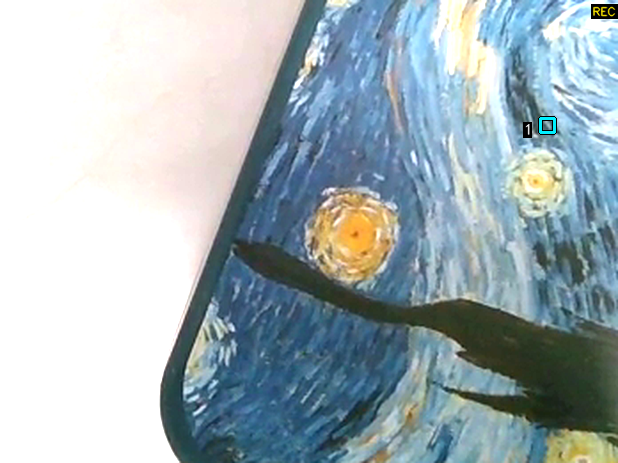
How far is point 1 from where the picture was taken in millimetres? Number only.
101
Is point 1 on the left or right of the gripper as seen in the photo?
right
